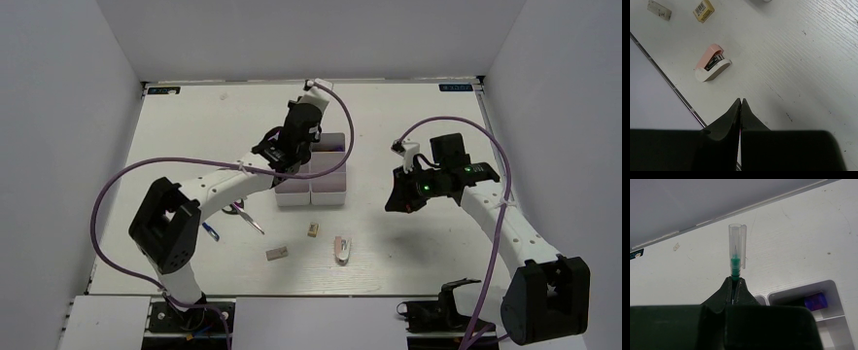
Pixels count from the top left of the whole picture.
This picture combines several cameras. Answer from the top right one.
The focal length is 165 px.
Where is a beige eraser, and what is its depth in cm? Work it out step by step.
Pixel: (703, 10)
Edges: (696, 18), (710, 3)
Size in pixels = sqrt((710 - 696)^2 + (18 - 3)^2) = 21 px
Physical size: about 3.5 cm
Depth = focal length * physical size / size in pixels = 165 * 3.5 / 21 = 27.5 cm
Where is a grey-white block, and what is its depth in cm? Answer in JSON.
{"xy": [659, 9], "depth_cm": 31.9}
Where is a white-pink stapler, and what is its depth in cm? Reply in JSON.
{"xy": [712, 63], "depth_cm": 27.5}
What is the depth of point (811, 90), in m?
0.233
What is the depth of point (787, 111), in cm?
25.3
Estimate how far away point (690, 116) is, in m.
0.347
